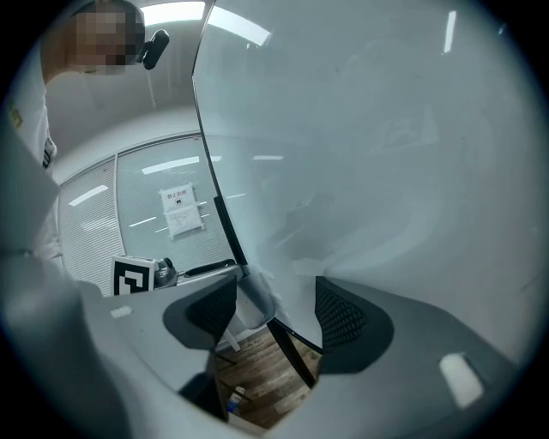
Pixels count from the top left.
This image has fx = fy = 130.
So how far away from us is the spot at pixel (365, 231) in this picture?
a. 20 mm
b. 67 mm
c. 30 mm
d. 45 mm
b. 67 mm
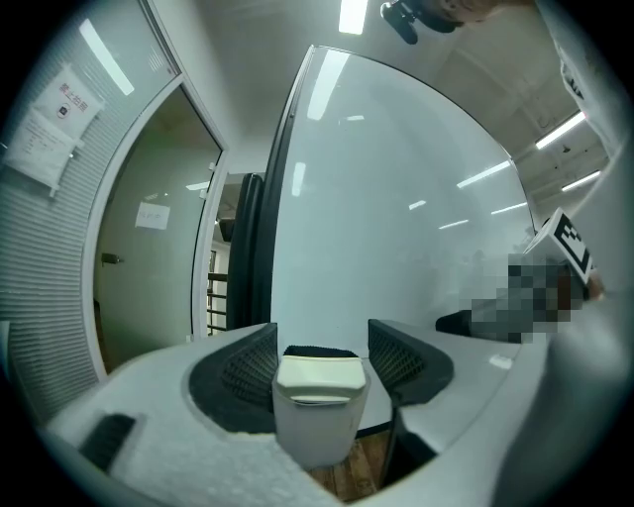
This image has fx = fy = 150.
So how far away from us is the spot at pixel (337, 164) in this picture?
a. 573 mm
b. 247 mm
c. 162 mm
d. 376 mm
c. 162 mm
